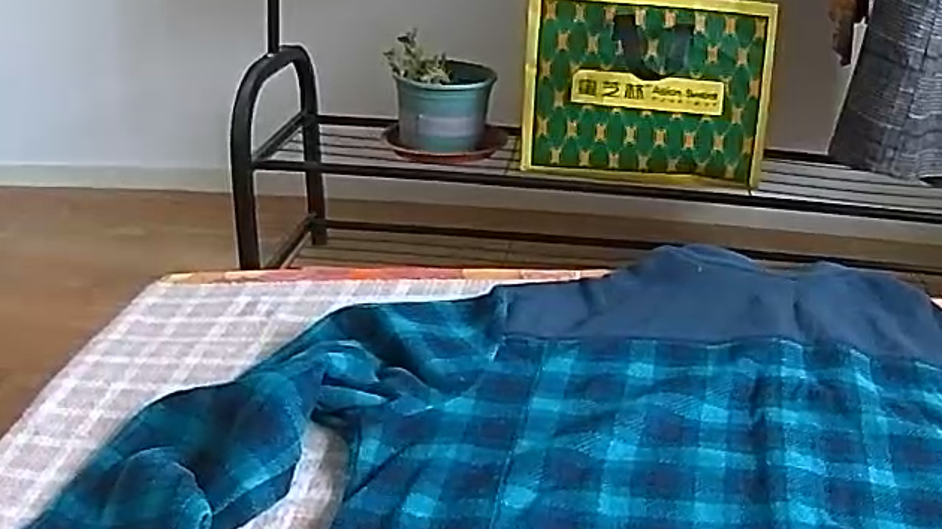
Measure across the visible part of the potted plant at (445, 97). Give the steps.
True size ≈ 13.7 cm
Edge pixels: (396, 89), (488, 105)
Size in pixels = sqrt((488 - 396)^2 + (105 - 89)^2) = 93 px
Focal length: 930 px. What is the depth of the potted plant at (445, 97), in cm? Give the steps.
Depth = focal length * true size / size in pixels = 930 * 13.7 / 93 = 137.0 cm
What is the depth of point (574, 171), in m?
1.284
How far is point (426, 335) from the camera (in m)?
0.696
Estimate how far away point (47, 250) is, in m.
1.567
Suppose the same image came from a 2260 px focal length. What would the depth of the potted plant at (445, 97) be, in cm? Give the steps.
Depth = focal length * true size / size in pixels = 2260 * 13.7 / 93 = 332.9 cm
